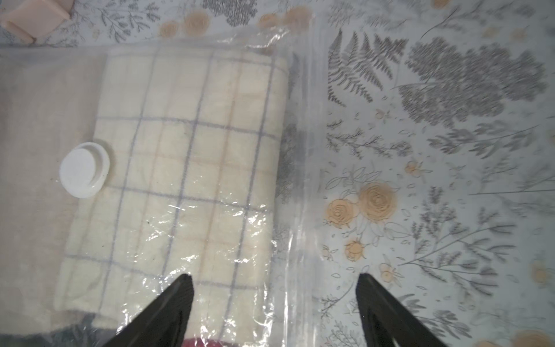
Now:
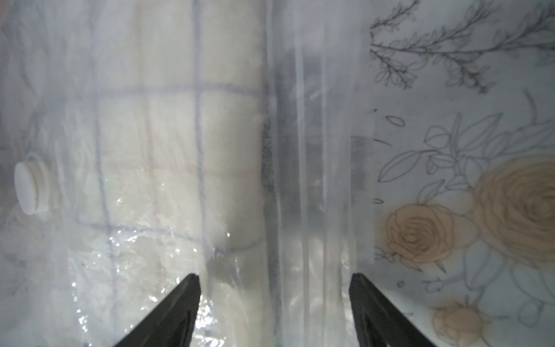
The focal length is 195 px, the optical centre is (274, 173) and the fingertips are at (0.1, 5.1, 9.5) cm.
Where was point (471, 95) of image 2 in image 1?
[357, 159]
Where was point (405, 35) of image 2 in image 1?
[336, 132]
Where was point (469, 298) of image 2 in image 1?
[357, 238]
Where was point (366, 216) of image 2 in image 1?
[320, 204]
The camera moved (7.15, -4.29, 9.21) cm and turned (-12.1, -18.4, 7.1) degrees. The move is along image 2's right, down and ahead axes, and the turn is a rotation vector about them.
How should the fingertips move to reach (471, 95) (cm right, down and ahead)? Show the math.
Same point in image 1: (357, 159)
Lens distortion: small
Corrected for the turn = (357, 159) rotated by (12.1, 18.4, -7.1) degrees = (447, 90)
Parallax in x = 447 - 471 = -24 px
Pixels from centre = 447 - 274 = 173 px
Depth = (focal length * move right - pixels from centre * move ahead) / parallax = (195 * 7.15 - 173 * 9.21) / (-24) = (1394.25 - 1593.33) / (-24) = -199.08 / (-24) = 8.3 cm
Right of the camera ~ 8.5 cm
Down from the camera ~ -3.1 cm
From the fingertips = (right, down, depth) - fingertips = (8.5, -3.1, 8.3) - (0.1, 5.1, 9.5) = (8.4, -8.2, -1.2) cm
Would closing now pinch that exact spot? no
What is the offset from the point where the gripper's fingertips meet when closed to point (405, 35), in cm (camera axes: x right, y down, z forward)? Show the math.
Same point in image 1: (336, 132)
Lens distortion: small
Corrected for the turn = (336, 132) rotated by (12.1, 18.4, -7.1) degrees = (415, 59)
Parallax in y = 59 - 35 = 24 px
Pixels from centre = 59 - 173 = -114 px
Depth = (focal length * move down - pixels from centre * move ahead) / parallax = (195 * (-4.29) - (-114) * 9.21) / 24 = (-836.55 - (-1049.94)) / 24 = 213.39 / 24 = 8.9 cm
Right of the camera ~ 6.0 cm
Down from the camera ~ -5.9 cm
From the fingertips = (right, down, depth) - fingertips = (6.0, -5.9, 8.9) - (0.1, 5.1, 9.5) = (5.9, -11.0, -0.6) cm
Would closing now pinch that exact spot? no
